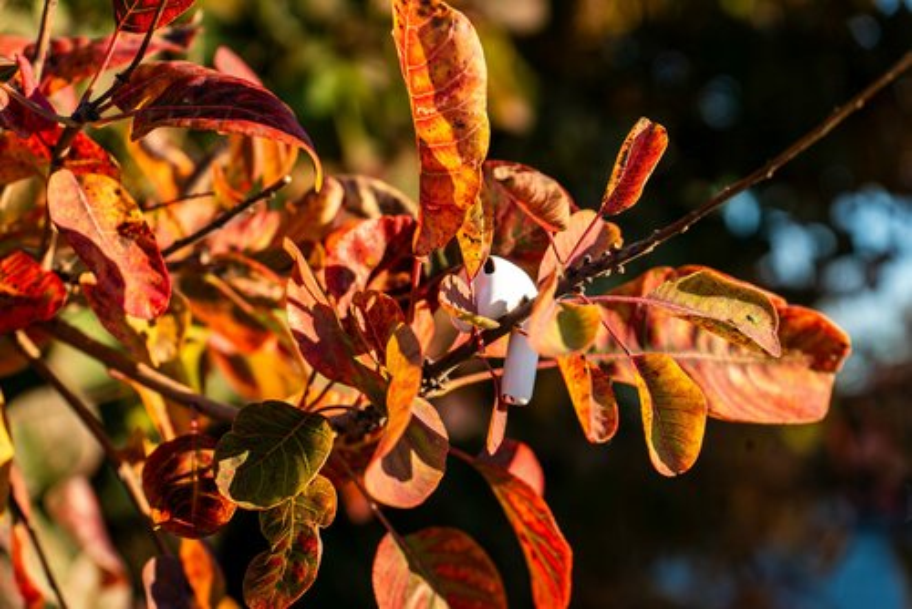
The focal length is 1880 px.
How broad is the thin twig at x=93, y=431, in millimetres? Format: JSON

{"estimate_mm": 3}

dist the thin twig at x=93, y=431 to the orange leaf at x=110, y=243, in millimetres? Format: JSON

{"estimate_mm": 83}

What distance is the green leaf at x=723, y=309 from the camera at, in millimetres? Format: JSON

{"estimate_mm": 363}

